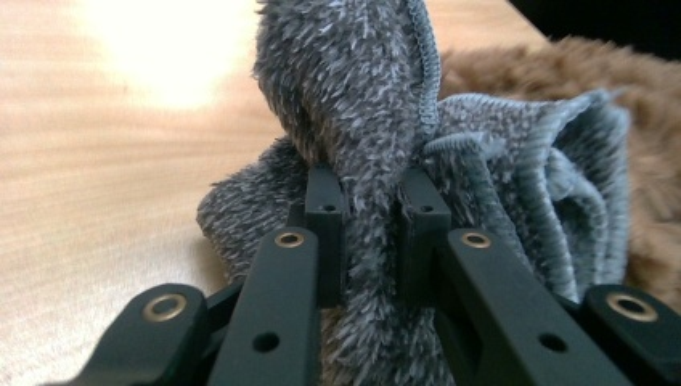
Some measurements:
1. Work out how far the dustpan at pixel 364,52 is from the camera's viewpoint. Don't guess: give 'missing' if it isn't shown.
missing
